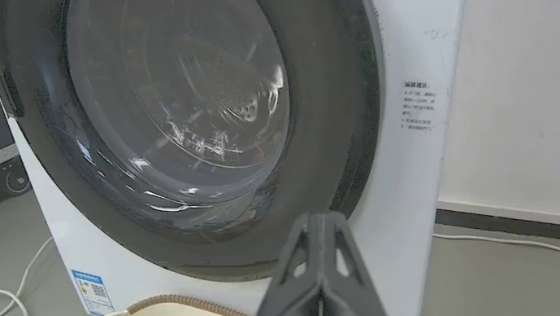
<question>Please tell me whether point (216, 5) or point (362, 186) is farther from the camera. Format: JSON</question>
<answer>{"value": "point (216, 5)"}</answer>
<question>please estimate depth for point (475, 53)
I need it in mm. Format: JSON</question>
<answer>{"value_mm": 825}</answer>
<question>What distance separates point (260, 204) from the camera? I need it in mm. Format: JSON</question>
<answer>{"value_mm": 464}</answer>
